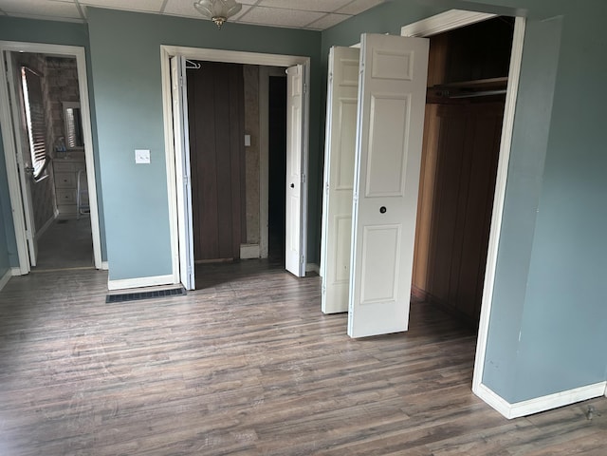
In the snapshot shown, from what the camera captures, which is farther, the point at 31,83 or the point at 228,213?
the point at 31,83

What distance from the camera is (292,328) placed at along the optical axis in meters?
3.63

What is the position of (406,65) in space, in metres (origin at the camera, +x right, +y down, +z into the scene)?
(0.72, -1.13, 3.08)

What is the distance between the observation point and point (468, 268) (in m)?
3.71

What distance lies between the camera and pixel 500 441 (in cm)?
236

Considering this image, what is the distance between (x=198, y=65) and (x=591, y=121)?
3.78 metres

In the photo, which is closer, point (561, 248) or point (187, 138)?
point (561, 248)

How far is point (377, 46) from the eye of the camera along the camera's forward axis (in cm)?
299

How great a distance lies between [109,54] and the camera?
155 inches

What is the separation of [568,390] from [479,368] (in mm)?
535

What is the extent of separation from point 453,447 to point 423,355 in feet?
3.15

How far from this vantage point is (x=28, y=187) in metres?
4.90

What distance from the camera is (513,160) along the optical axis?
2.39 meters

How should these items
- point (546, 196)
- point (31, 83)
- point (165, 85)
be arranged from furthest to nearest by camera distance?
point (31, 83)
point (165, 85)
point (546, 196)

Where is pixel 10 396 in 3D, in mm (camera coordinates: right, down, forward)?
(-1747, 1005, 2641)

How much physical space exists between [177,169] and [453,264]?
8.84 ft

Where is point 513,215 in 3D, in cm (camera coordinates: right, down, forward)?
(115, -7, 242)

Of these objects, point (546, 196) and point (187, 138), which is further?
point (187, 138)

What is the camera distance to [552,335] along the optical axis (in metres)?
2.52

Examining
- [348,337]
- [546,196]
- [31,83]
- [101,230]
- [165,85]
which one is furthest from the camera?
[31,83]

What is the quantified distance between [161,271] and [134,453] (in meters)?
2.44

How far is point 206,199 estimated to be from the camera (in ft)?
17.2

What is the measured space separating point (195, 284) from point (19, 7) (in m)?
2.95
